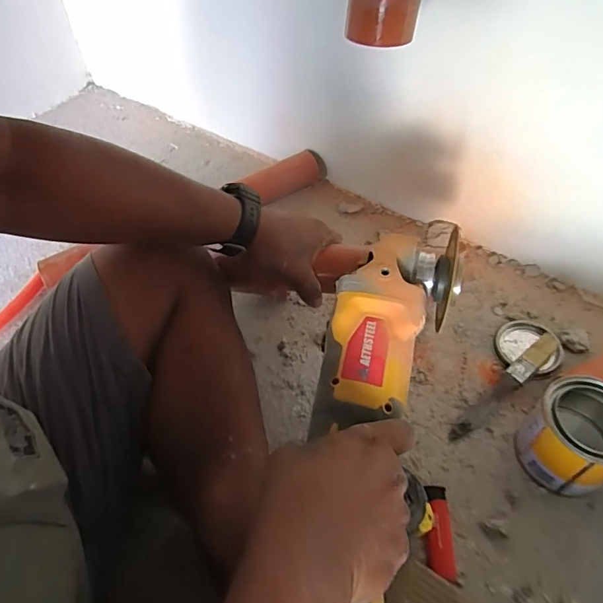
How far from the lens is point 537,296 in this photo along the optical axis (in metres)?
0.653

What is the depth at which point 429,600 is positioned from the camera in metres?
0.455

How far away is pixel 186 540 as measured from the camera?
0.504 metres

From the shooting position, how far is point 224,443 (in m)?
0.444

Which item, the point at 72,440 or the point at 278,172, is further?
the point at 278,172

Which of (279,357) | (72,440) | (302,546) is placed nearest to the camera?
(302,546)

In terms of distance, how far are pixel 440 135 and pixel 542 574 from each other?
501 millimetres

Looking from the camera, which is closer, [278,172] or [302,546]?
[302,546]

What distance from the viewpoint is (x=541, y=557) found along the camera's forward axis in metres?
0.489

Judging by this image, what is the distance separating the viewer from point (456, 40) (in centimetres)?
52.7

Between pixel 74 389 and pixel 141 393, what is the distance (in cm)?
6.0

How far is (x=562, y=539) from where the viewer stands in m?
0.494

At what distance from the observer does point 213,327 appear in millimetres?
457

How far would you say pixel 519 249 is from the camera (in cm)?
67.2

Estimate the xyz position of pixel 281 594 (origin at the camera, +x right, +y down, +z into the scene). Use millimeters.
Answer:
(-12, 142, 242)

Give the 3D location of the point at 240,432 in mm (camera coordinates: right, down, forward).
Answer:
(-61, 122, 450)

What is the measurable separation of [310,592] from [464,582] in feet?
0.969

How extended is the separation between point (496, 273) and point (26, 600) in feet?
2.084

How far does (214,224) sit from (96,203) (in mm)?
108

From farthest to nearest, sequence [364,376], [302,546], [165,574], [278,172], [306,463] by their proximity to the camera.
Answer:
1. [278,172]
2. [165,574]
3. [364,376]
4. [306,463]
5. [302,546]

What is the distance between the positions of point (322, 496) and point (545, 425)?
11.27 inches

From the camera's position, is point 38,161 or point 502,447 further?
point 502,447

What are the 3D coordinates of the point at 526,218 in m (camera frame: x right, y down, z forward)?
(0.292, -0.113, 0.625)
